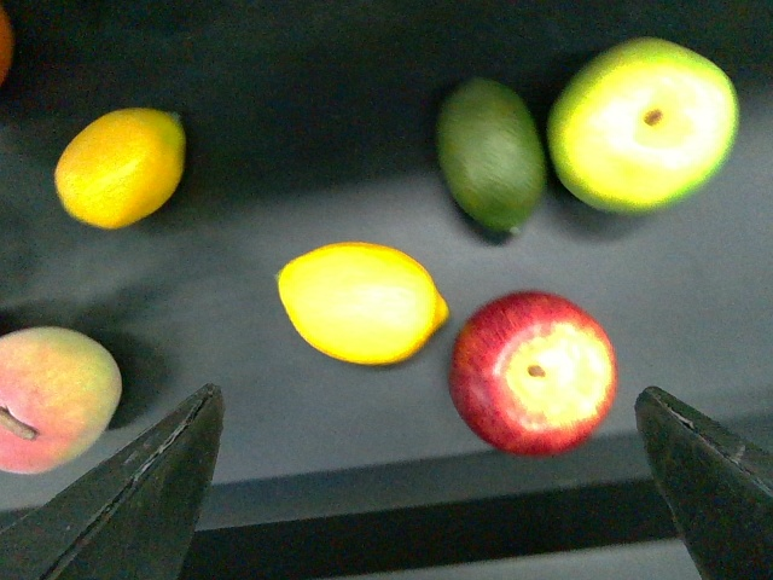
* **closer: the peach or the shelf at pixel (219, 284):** The peach
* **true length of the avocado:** 8.5 centimetres
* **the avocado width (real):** 5.2 centimetres
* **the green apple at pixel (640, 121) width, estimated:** 8.1 centimetres
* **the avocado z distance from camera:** 24.4 centimetres
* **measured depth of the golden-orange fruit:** 27.4 centimetres
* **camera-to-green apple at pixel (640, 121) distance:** 22.2 centimetres
